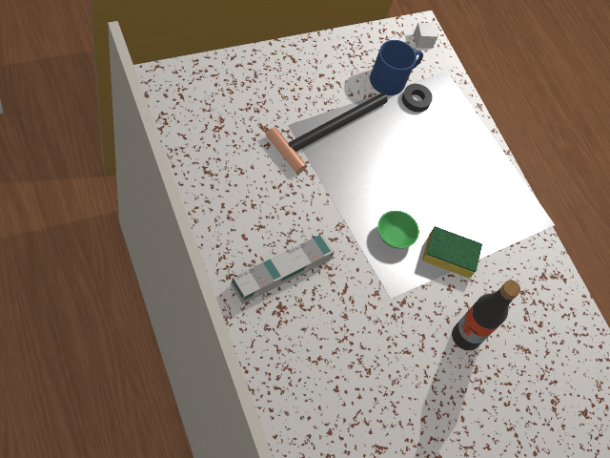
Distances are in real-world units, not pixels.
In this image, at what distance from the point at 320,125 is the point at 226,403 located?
0.637m

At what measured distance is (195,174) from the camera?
1679 mm

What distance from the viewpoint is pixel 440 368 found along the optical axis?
1568 millimetres

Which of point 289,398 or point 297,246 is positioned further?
point 297,246

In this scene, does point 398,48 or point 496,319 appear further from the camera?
point 398,48

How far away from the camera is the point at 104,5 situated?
1.834 metres

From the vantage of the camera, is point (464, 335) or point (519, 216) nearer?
point (464, 335)

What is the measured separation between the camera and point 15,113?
98.24 inches

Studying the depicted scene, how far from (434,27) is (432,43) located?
0.037 meters

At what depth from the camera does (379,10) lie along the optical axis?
87.54 inches

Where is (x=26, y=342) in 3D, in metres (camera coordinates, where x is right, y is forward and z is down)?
(-0.736, 2.170, 0.298)

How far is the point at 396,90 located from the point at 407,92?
0.087 feet

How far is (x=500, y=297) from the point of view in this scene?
142.4 cm

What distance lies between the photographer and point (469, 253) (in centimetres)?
165.8

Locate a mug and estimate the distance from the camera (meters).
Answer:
(396, 57), 1.868 meters

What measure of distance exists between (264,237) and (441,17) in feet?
5.468

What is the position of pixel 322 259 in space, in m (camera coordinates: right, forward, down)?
(0.034, 1.603, 0.059)

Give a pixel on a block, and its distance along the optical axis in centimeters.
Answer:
(425, 35), 191.3 centimeters

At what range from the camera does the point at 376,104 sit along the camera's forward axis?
181.7 centimetres
